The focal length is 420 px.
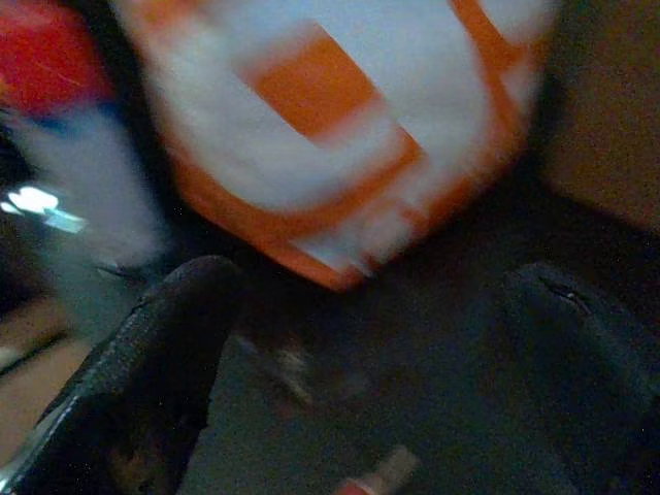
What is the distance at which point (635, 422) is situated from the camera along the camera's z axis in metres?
0.061

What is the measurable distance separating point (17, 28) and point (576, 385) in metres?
0.302

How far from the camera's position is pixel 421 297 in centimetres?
33.2

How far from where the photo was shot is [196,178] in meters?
0.285

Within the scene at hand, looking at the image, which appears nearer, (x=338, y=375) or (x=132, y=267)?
(x=338, y=375)

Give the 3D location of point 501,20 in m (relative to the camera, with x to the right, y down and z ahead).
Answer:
(0.104, -0.140, 0.255)

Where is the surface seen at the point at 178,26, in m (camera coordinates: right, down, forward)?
(-0.075, -0.108, 0.203)

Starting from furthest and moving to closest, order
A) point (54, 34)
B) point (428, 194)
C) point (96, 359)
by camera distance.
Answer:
point (428, 194), point (54, 34), point (96, 359)

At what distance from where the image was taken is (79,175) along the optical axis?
0.945ft

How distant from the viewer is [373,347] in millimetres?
306

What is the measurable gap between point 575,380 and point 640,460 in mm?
15

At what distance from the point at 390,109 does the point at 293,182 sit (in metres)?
0.071

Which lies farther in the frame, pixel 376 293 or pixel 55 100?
pixel 376 293

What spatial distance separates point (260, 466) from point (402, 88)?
24.2 centimetres

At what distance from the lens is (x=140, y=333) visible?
0.066 metres

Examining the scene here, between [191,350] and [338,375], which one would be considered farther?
[338,375]

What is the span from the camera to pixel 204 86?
0.217 m

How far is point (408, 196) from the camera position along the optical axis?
0.984ft

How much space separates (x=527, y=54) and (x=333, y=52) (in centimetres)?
16.2

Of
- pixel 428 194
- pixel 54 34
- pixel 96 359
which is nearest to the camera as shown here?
pixel 96 359

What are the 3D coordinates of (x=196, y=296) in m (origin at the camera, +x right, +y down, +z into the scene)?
(-0.025, 0.009, 0.078)

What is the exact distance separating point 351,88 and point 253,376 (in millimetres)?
202

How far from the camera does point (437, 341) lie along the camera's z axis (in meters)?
0.305
